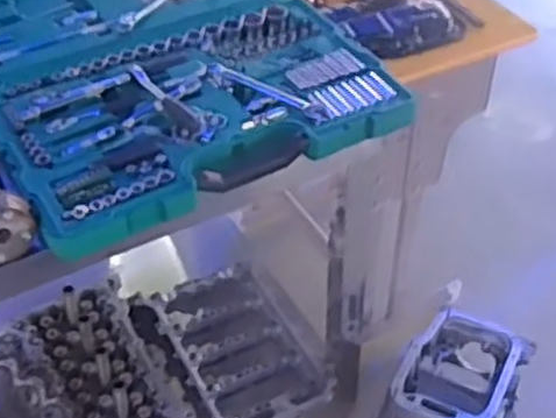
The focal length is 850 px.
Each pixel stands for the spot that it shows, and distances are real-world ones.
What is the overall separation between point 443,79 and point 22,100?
70.6 centimetres

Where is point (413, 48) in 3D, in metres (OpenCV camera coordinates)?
(0.224, -0.265, 1.388)

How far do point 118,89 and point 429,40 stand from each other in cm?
53.1

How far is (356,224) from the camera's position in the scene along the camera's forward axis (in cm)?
151.8

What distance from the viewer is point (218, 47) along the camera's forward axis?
1.30m

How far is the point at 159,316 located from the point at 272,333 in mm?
234

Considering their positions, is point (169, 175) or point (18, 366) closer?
point (169, 175)

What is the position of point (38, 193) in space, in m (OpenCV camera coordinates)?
(-0.296, -0.019, 1.059)

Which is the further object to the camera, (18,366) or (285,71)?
(18,366)

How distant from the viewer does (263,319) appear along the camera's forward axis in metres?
1.77

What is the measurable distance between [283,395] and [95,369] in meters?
0.36

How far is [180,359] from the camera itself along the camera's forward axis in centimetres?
166.2

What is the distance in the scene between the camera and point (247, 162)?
1121 mm

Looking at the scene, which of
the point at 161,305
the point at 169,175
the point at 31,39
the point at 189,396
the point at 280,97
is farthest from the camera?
the point at 161,305

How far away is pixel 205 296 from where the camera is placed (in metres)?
1.83

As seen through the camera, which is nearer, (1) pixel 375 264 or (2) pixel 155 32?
(2) pixel 155 32

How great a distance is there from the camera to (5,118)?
1.19 metres

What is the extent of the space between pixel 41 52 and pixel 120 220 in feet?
1.30

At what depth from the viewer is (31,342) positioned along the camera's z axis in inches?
64.09

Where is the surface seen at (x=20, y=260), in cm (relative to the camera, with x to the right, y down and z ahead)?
(-31.9, 6.3, 106.1)

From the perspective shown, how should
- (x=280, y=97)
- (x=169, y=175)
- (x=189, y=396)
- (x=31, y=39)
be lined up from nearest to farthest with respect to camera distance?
(x=169, y=175) → (x=280, y=97) → (x=31, y=39) → (x=189, y=396)

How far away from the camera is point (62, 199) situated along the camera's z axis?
1057 millimetres

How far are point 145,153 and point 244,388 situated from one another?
0.69 m
